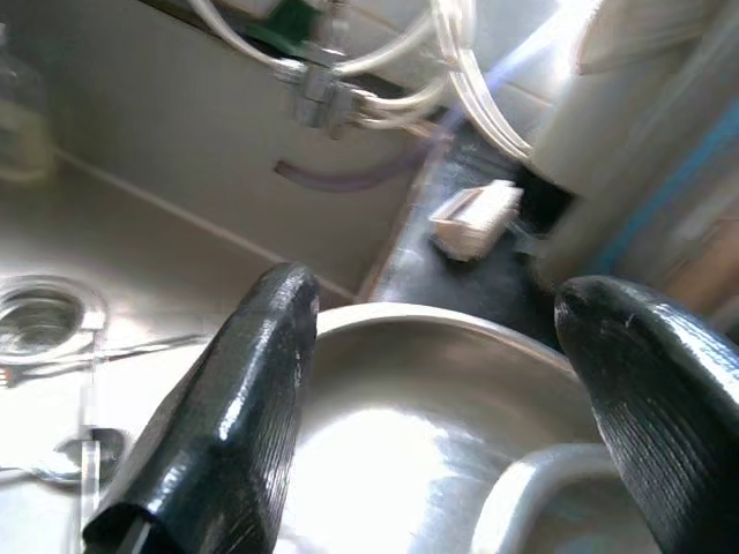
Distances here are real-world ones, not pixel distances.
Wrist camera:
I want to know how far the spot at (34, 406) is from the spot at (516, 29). 50.6 centimeters
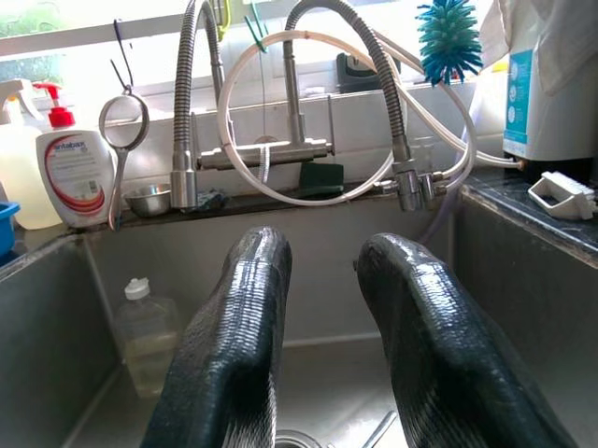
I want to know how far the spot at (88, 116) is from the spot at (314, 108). 31.7 centimeters
